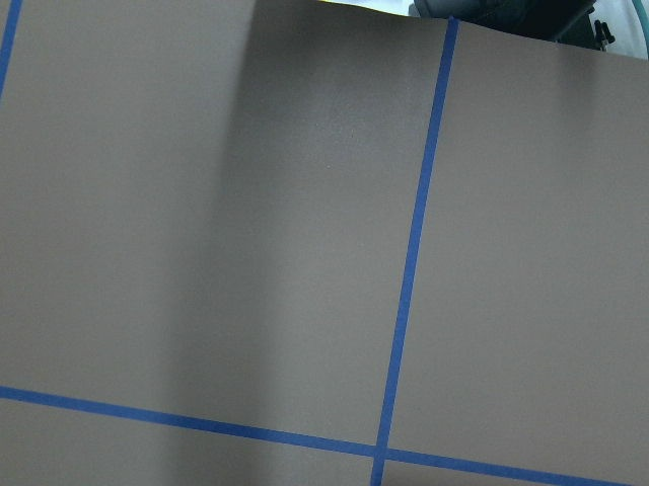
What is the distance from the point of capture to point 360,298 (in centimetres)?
42.7

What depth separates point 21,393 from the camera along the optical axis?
0.413 meters

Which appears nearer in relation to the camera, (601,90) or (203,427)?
(203,427)

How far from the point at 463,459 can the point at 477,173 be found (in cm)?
26.2

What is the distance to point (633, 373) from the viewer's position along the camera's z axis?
43.3 cm

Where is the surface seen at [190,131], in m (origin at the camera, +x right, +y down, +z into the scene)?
(-0.124, -0.101, 0.430)

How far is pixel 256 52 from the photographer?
1.427 feet

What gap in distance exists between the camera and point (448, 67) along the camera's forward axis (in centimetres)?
44.0

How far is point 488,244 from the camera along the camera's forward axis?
17.08 inches

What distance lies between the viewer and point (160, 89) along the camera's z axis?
43.0 centimetres

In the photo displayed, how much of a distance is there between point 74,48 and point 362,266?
1.093ft

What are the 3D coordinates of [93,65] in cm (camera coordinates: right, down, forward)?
(-21.2, -16.2, 42.9)

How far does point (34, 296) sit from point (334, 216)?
27.8 centimetres

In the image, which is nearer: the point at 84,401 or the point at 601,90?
the point at 84,401

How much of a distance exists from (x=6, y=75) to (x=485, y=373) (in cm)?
51.6

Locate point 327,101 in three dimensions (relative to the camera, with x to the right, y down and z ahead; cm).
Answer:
(0.2, -13.0, 43.5)

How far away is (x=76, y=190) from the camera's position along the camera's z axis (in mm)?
423

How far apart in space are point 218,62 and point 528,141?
0.299m

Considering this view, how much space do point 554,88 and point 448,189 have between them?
0.463 ft

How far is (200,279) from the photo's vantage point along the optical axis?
42.3cm
